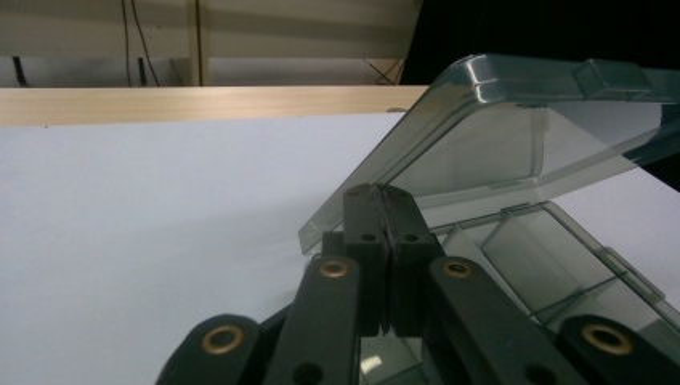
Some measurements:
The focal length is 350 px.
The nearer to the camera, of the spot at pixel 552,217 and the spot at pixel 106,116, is the spot at pixel 552,217.
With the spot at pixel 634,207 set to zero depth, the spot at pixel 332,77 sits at 164.0 cm.
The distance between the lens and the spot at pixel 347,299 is 6.2 cm.
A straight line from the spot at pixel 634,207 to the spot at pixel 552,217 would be 19.0 cm long.
